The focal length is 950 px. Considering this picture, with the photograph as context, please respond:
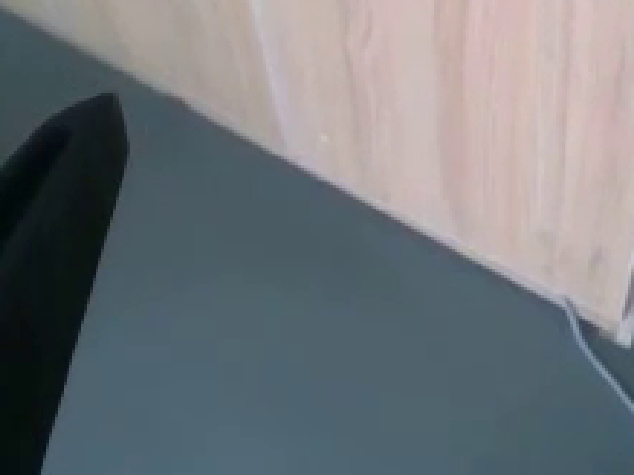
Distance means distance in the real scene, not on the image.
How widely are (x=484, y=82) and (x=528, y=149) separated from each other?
0.074 meters

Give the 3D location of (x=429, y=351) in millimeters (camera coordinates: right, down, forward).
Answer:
(120, 118, 997)

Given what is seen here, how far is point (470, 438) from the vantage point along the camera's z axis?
94.6 cm

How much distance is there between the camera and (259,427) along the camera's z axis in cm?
98.0

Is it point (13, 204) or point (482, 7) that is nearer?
point (13, 204)

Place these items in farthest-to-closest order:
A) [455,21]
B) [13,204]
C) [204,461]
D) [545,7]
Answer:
[204,461] > [455,21] > [545,7] > [13,204]

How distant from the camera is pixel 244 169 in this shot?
3.750 feet

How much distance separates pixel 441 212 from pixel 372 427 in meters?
0.224

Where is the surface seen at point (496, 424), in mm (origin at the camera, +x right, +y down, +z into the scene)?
(180, 184, 949)

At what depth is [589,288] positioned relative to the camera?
2.965 feet

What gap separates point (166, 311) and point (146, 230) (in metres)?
0.109

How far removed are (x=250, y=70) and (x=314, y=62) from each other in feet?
0.358

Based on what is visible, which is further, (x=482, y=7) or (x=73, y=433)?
(x=73, y=433)

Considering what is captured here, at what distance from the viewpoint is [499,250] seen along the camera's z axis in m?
0.948

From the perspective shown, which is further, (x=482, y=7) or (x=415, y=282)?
(x=415, y=282)

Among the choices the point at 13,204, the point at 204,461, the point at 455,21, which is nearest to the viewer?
the point at 13,204

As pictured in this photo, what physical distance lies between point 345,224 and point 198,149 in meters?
0.214

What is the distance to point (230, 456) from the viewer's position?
970mm

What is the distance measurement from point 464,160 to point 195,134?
1.365 ft

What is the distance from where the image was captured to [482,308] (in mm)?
1014

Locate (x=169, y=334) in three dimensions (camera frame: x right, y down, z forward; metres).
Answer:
(-0.154, 0.102, 1.046)

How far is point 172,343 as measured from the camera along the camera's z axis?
1039 millimetres

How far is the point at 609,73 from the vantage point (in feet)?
2.263
